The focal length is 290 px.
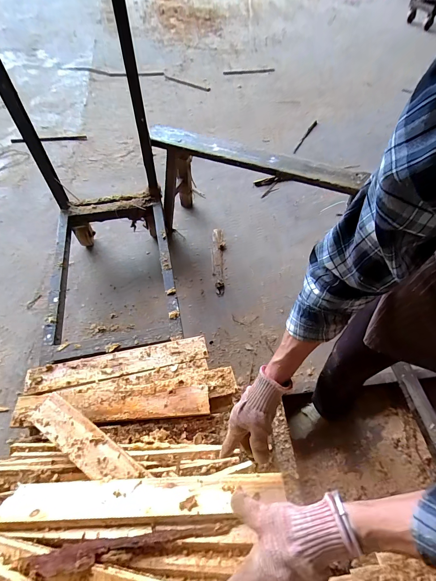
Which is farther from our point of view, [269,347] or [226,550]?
[269,347]

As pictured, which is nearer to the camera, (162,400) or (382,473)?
(162,400)

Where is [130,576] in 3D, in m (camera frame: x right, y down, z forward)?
(-0.129, 0.421, 0.422)

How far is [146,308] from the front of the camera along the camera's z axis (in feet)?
3.986

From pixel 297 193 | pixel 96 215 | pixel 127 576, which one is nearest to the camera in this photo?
pixel 127 576

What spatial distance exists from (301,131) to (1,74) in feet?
6.106

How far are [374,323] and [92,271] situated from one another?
1.193 m

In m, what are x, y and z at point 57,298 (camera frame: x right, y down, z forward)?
(-0.559, 0.027, 0.997)

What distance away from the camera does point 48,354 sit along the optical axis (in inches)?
33.89

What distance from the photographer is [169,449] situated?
2.144 feet

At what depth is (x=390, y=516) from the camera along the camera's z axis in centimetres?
28.4

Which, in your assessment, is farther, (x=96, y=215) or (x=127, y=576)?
(x=96, y=215)

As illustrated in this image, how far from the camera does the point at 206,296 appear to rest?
1256mm

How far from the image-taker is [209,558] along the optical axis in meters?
0.441

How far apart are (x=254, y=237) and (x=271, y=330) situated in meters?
0.559

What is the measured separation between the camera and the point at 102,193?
5.971 feet

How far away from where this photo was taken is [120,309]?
1.212 metres

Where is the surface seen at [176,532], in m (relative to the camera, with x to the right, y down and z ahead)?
(-0.066, 0.383, 0.455)

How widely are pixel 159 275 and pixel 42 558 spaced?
995 mm

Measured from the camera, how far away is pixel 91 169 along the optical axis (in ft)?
6.229

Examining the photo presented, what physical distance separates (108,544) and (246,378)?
2.055ft

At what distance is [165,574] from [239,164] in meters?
1.159

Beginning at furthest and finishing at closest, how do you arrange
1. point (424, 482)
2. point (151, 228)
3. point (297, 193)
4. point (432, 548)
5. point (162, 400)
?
point (297, 193) → point (151, 228) → point (424, 482) → point (162, 400) → point (432, 548)
